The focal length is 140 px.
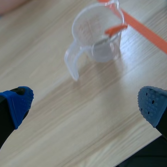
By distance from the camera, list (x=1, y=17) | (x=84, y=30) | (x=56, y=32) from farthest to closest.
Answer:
(x=1, y=17) > (x=56, y=32) > (x=84, y=30)

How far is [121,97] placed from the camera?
280mm

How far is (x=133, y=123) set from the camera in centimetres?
25.9

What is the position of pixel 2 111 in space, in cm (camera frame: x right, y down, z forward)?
(-4.7, 1.6, 7.6)

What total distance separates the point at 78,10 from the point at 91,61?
0.570 feet

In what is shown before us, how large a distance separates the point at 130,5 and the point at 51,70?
0.831ft

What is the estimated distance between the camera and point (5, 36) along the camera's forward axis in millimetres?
450

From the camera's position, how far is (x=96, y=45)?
0.766 feet

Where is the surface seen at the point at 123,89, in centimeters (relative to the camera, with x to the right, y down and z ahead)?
(8.1, 1.3, 28.4)

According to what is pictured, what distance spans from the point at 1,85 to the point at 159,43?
1.370 ft

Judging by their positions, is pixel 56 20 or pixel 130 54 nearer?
pixel 130 54

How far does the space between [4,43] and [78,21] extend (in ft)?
1.008

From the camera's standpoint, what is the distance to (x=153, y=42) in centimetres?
29.8

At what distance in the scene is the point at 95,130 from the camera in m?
0.272

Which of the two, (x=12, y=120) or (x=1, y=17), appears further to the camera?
(x=1, y=17)

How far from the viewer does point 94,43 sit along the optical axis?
0.341 metres

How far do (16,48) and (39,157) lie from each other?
322 mm

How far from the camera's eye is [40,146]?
0.291 meters

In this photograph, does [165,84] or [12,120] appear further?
[165,84]

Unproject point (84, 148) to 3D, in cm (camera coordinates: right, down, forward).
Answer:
(0.2, 12.8, 26.7)

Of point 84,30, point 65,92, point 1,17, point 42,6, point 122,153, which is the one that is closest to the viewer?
point 122,153

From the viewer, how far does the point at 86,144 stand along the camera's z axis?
268 millimetres

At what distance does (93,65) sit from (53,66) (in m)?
0.104
